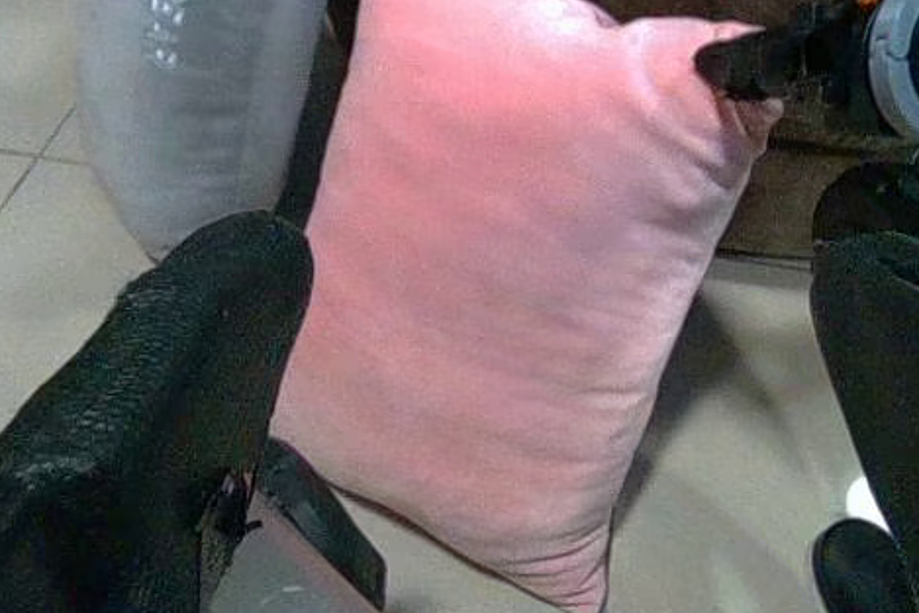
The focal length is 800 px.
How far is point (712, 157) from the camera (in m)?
0.402
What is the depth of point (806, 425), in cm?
64.4
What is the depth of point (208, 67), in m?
0.523
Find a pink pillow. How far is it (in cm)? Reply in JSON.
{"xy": [514, 294], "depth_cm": 44.5}
